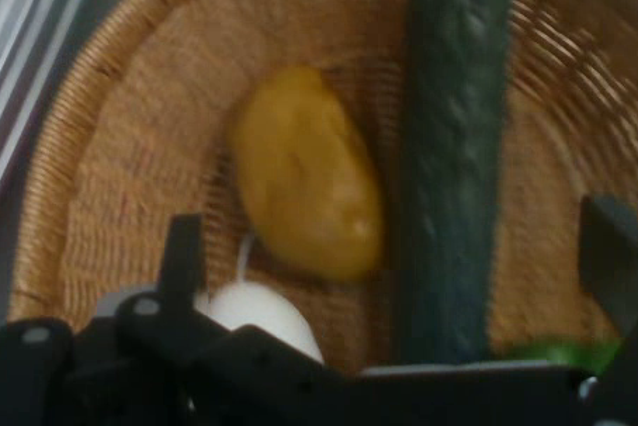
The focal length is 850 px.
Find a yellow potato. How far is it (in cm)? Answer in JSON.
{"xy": [305, 175], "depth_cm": 33.5}
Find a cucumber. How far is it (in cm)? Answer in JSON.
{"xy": [461, 104], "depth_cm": 30.3}
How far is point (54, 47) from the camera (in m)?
0.588
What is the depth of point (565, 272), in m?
0.344
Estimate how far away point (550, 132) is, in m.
0.360
